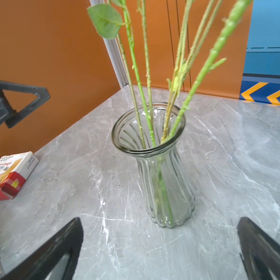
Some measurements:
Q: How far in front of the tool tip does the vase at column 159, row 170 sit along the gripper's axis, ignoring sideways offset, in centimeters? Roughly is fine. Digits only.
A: 11
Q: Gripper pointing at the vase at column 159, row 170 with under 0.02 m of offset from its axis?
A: no
